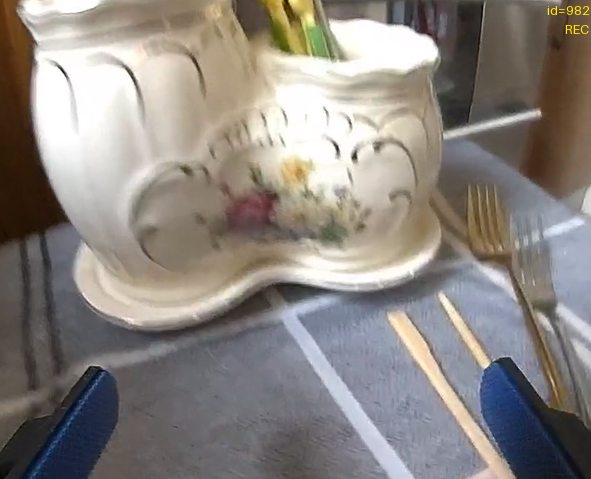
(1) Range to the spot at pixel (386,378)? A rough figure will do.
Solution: approx. 8 inches
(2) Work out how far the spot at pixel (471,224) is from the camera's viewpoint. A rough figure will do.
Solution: approx. 11 inches
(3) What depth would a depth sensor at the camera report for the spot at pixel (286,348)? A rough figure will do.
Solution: approx. 8 inches
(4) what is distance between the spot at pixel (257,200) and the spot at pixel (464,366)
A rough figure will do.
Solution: approx. 5 inches
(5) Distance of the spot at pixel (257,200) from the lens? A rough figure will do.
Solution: approx. 7 inches
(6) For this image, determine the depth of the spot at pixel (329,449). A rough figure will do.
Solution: approx. 7 inches
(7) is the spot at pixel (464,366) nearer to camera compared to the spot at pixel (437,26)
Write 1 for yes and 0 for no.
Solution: 1
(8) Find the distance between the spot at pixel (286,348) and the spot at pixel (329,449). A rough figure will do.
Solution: approx. 2 inches
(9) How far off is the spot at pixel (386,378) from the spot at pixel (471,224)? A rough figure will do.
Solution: approx. 5 inches
